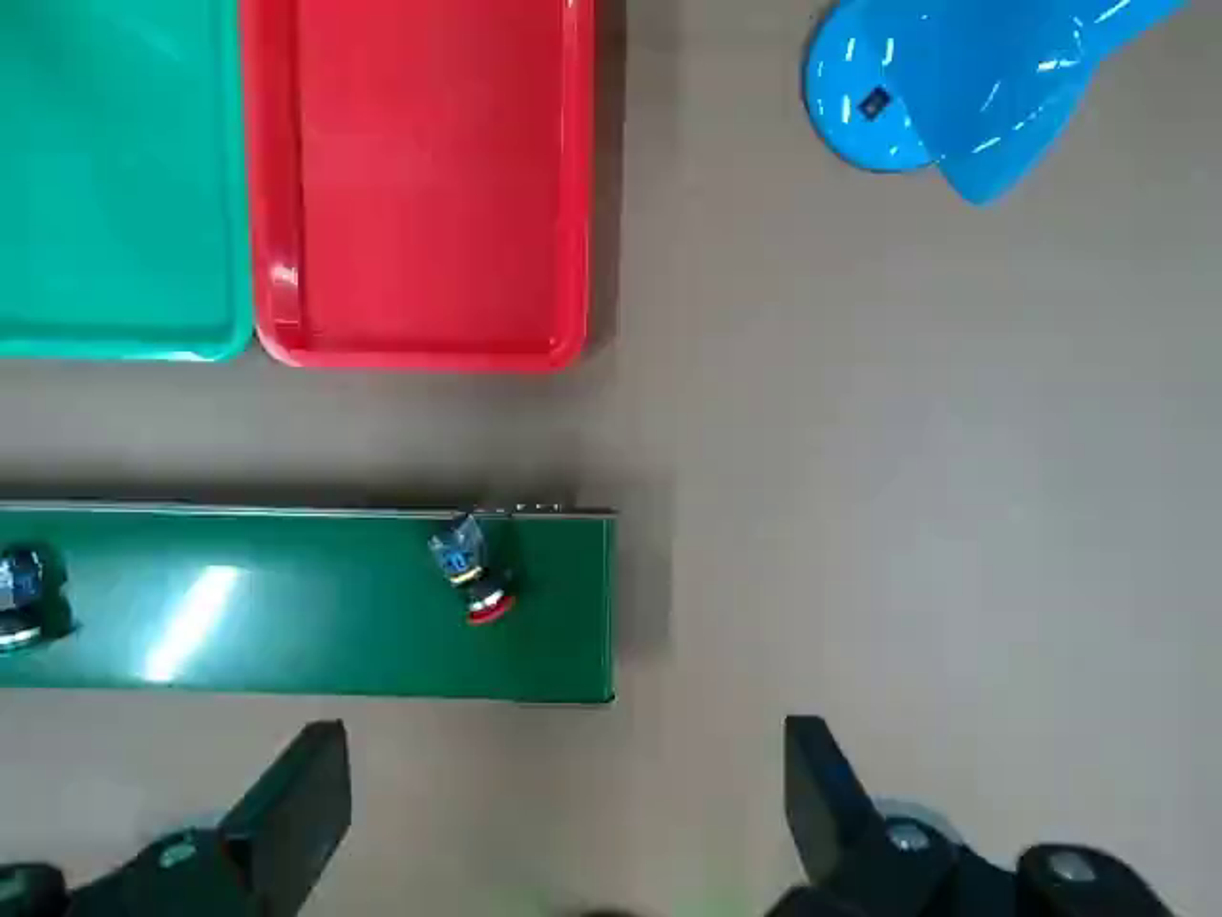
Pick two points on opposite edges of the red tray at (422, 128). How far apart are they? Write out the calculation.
Physical size ≈ 25.9 cm
Opposite edges: (251, 185), (589, 185)
Size in pixels = 589 - 251 = 338 px
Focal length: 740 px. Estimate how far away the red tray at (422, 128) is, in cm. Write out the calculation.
Depth = focal length · physical size / size in pixels = 740 · 25.9 / 338 = 56.7 cm
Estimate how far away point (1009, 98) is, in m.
0.295
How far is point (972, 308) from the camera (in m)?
0.601
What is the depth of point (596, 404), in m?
0.619
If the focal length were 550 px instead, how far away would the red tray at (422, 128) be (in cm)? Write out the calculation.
Depth = focal length · physical size / size in pixels = 550 · 25.9 / 338 = 42.1 cm
